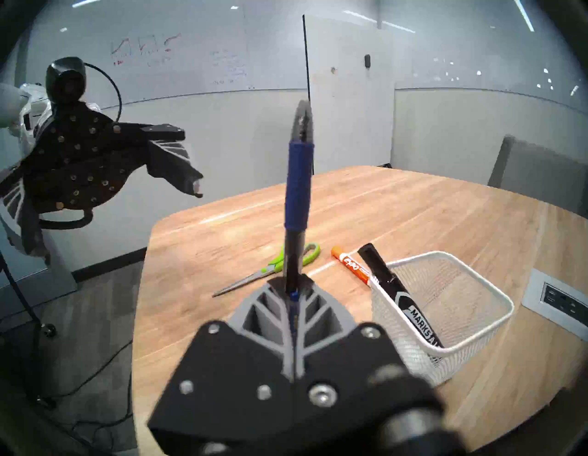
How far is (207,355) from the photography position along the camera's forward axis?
6.3 cm

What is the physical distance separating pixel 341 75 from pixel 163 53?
5.019 ft

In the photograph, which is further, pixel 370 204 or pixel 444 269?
pixel 370 204

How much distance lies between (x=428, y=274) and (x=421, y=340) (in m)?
0.105

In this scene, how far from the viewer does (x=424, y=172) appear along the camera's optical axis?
247.0cm

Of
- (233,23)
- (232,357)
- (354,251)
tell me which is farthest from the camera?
(233,23)

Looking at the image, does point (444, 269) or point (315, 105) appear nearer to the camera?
point (444, 269)

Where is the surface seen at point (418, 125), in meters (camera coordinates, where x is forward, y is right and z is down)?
(2.372, 1.460, -1.087)

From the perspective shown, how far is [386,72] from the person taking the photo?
2235mm

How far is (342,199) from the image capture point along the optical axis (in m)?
0.669

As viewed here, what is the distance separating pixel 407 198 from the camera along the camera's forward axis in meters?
0.639

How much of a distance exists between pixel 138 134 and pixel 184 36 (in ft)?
6.248

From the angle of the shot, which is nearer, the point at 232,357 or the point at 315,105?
the point at 232,357

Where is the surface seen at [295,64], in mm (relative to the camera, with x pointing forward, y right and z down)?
(1950, 48, -1454)

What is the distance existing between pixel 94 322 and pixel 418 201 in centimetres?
185.2

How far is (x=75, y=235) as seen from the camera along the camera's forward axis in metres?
1.467

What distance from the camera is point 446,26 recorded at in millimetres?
1702

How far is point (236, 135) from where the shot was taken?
1.902 m

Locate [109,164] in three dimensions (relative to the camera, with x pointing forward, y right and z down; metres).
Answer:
(0.159, -0.145, -0.045)

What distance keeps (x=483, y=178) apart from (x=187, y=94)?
2790 millimetres

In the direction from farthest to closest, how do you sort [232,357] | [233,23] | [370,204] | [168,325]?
[233,23] > [370,204] > [168,325] > [232,357]

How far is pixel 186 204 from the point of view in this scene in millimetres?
1872

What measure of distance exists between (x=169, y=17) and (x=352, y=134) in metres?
1.896
